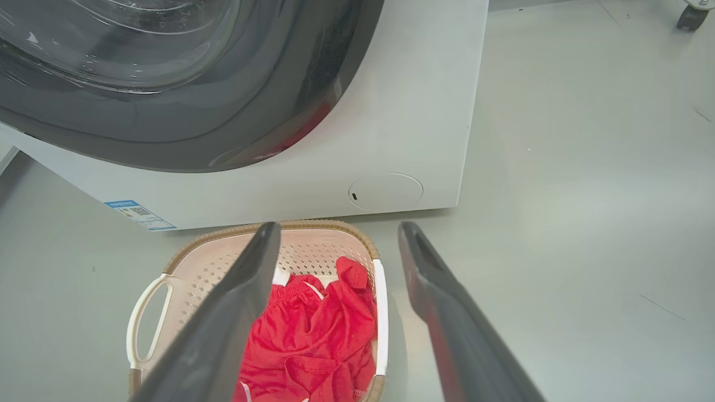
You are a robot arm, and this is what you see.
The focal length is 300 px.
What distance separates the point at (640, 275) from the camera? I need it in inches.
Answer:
16.0 inches
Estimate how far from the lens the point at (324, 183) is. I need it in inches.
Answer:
17.3 inches
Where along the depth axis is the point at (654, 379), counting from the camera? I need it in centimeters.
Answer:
33.1 centimeters
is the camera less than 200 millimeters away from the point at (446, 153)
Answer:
no
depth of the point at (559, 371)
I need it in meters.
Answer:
0.356 meters
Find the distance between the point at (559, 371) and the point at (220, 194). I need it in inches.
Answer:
20.8 inches
